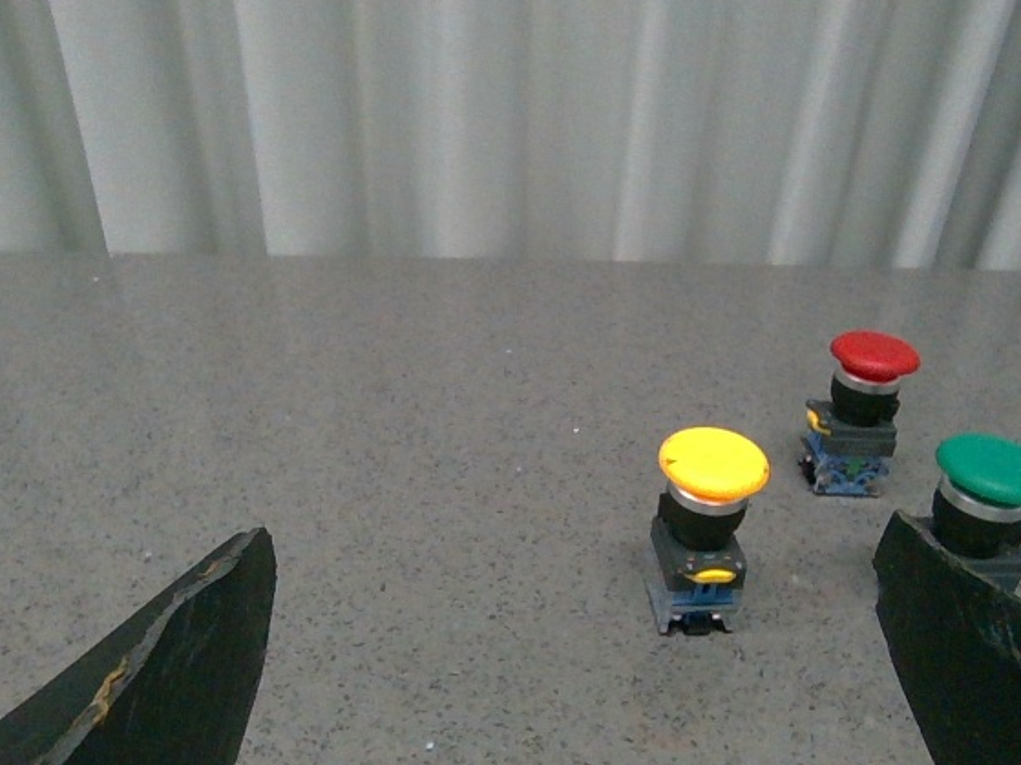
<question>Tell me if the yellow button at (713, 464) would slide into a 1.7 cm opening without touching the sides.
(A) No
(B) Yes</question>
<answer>A</answer>
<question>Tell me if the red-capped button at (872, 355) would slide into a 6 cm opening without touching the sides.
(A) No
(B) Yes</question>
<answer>B</answer>
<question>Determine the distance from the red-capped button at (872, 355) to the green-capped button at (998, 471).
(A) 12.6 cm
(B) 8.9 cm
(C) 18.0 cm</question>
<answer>B</answer>
